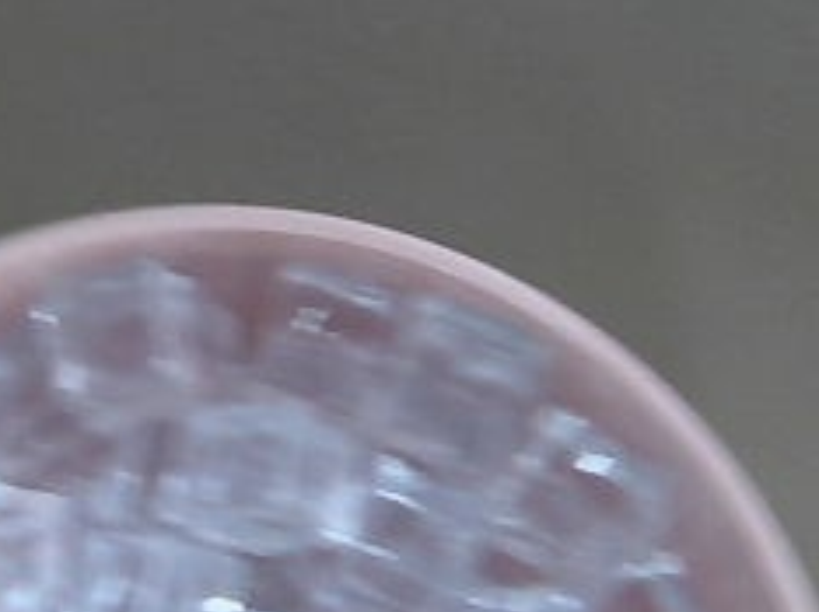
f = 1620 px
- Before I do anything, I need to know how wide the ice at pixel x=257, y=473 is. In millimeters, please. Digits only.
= 30
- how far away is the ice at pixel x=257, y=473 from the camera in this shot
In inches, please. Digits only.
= 10.7
